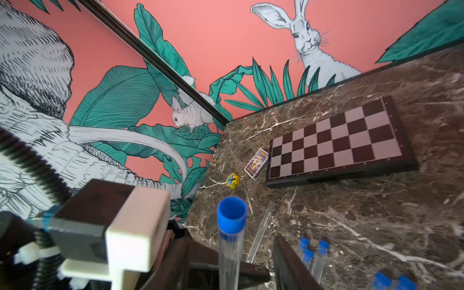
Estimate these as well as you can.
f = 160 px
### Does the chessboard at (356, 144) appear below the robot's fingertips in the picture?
no

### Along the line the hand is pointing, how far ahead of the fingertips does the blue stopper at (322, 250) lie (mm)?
124 mm

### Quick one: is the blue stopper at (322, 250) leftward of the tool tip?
no

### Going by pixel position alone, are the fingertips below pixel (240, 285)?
no

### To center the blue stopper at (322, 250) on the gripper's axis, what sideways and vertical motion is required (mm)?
166 mm to the right, 194 mm down

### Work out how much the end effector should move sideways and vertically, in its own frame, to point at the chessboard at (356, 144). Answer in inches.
9.8 in to the right, 1.8 in down

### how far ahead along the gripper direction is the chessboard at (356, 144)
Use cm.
22.9 cm

